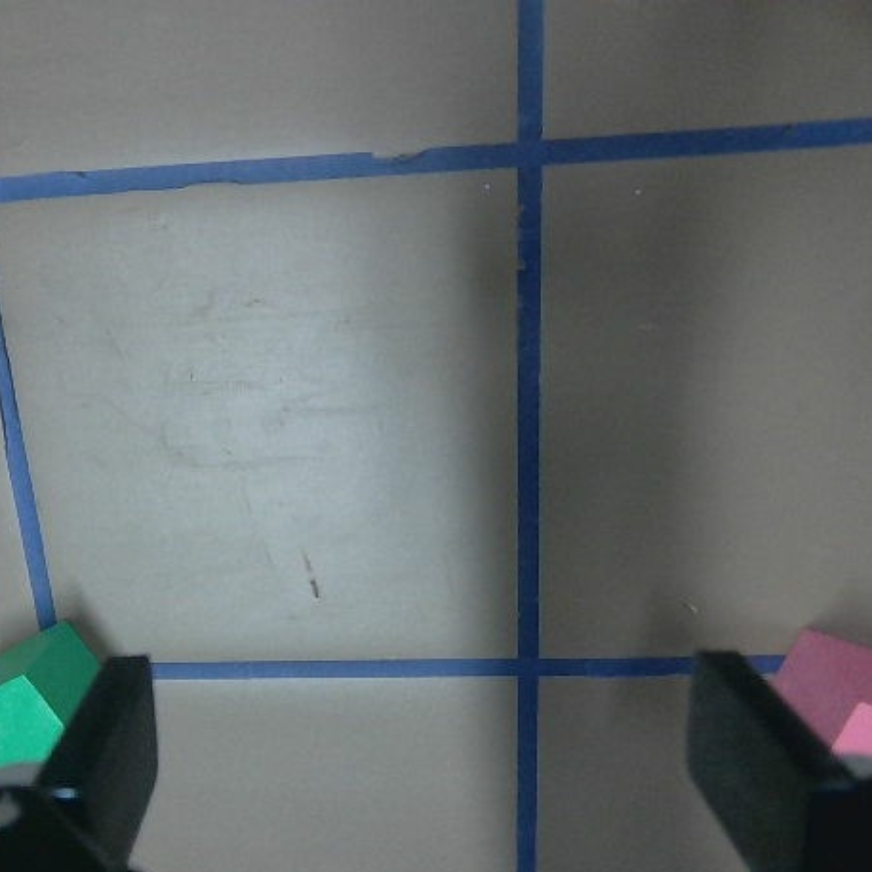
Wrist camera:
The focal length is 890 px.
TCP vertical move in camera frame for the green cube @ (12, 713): down
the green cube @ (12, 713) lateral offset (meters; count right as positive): -0.17
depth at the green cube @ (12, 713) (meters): 0.40
